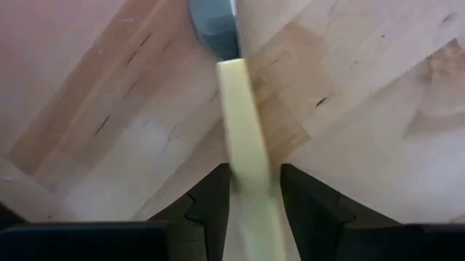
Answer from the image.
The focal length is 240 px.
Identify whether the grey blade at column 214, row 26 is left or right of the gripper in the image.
Left

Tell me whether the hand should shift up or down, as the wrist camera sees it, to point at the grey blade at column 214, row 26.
Up

